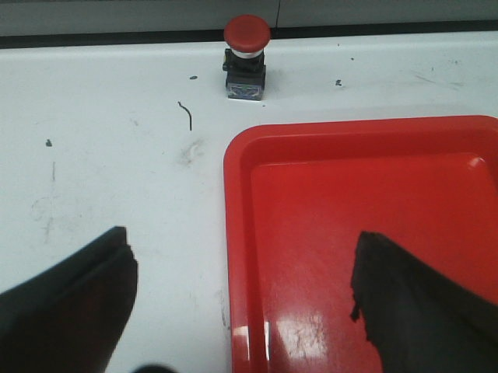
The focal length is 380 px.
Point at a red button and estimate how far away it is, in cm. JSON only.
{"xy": [246, 34], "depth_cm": 31.5}
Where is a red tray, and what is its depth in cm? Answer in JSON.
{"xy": [414, 180], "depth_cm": 34.1}
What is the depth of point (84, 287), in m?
0.08
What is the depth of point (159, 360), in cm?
27.4
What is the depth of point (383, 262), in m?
0.09
